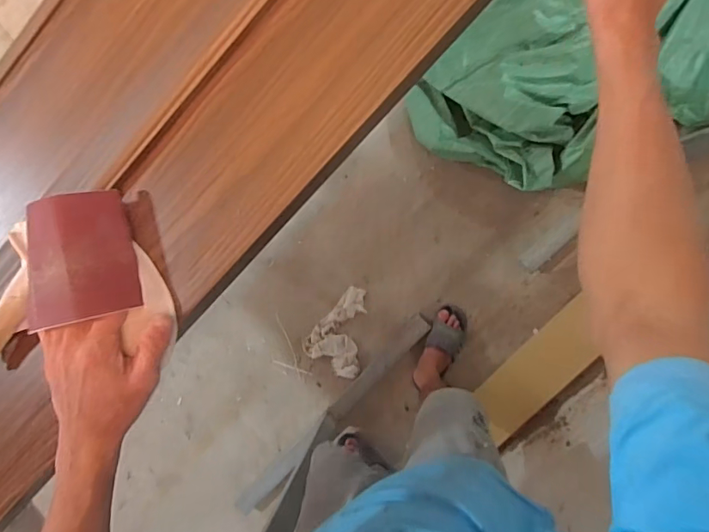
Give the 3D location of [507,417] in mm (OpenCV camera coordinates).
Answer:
(431, 426, 1360)

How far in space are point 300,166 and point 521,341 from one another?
114.1cm

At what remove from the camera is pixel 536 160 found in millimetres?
1164

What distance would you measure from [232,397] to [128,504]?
0.469m

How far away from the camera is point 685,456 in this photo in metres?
0.253

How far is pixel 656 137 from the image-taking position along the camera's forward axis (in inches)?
13.63

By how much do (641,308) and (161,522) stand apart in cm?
167.7

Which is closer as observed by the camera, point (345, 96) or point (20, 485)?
point (345, 96)

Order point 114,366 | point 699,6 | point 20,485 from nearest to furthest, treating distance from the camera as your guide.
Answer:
point 114,366 → point 20,485 → point 699,6

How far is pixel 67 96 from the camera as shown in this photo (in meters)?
0.407

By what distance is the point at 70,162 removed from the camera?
41.5cm

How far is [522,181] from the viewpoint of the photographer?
3.741 feet

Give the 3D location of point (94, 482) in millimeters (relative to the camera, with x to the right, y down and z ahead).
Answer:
(-206, 172, 384)

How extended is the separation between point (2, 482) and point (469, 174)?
3.936 ft

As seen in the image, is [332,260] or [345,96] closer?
[345,96]

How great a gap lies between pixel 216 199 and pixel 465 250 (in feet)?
3.533

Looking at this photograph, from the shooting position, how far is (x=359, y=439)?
142.7 cm

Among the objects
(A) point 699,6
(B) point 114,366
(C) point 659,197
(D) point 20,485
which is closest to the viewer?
(C) point 659,197

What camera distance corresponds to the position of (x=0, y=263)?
16.74 inches

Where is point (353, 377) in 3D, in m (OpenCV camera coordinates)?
(-0.003, 0.329, 1.422)

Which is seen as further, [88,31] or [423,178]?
[423,178]

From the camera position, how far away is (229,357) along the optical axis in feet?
4.904

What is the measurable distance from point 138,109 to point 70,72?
7.3 cm
